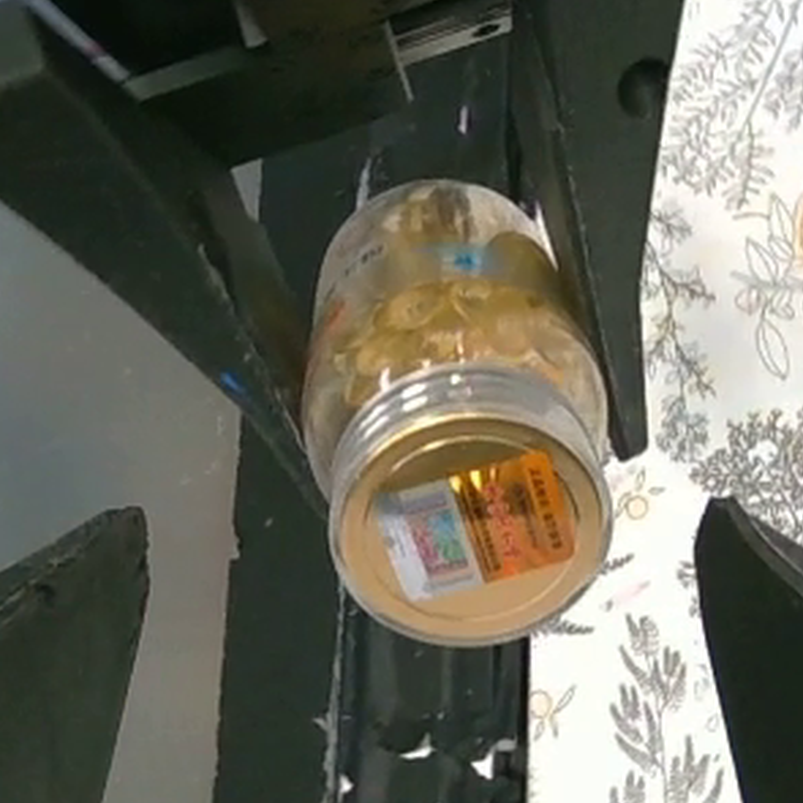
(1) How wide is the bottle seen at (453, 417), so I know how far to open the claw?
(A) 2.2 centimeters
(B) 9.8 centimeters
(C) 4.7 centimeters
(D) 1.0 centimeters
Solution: (C) 4.7 centimeters
